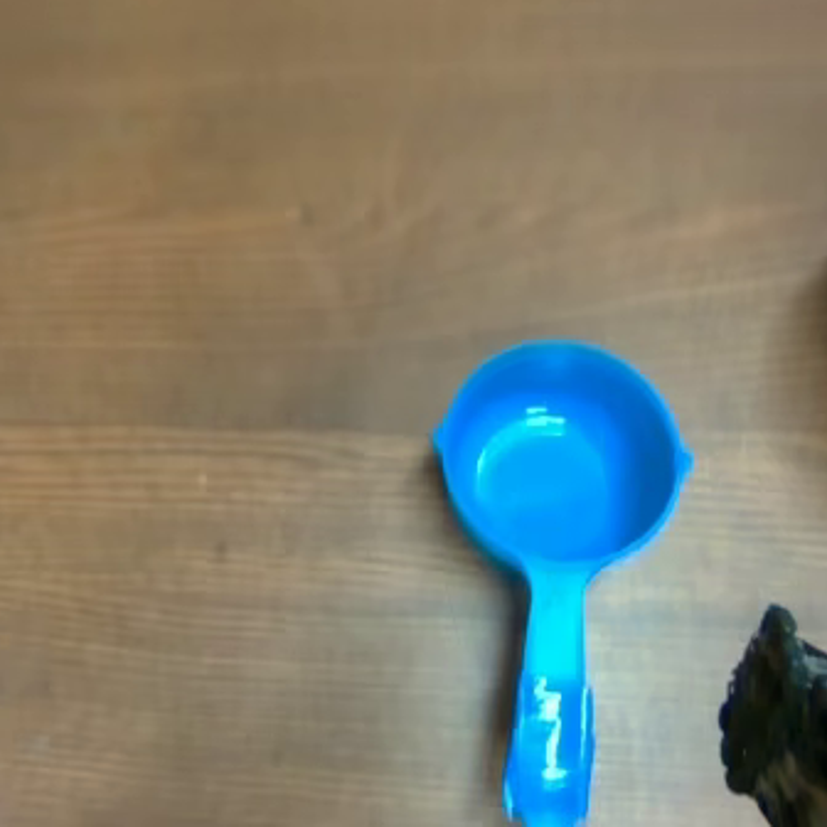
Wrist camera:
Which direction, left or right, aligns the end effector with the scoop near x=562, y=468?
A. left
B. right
B
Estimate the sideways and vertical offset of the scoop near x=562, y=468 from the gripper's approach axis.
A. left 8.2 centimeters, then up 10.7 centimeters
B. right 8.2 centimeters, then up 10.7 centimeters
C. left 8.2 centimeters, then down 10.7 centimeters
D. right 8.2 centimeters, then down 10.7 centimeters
D
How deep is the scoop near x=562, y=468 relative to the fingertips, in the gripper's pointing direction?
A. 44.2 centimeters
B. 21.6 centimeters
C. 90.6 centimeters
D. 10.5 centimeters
B
